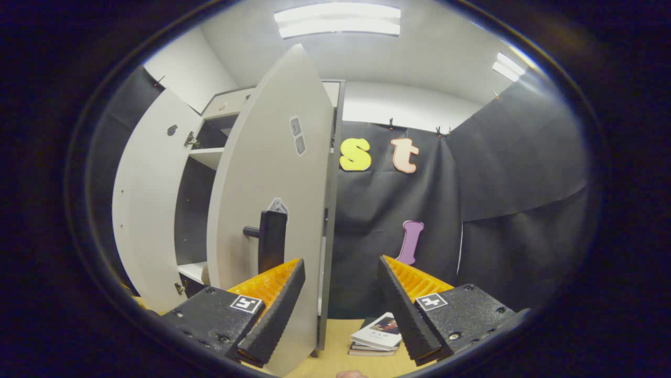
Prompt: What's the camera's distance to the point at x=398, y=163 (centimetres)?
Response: approx. 91.1 centimetres

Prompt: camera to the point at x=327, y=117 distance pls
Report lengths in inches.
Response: approx. 14.4 inches

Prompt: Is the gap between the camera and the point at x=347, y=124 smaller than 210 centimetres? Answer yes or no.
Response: yes

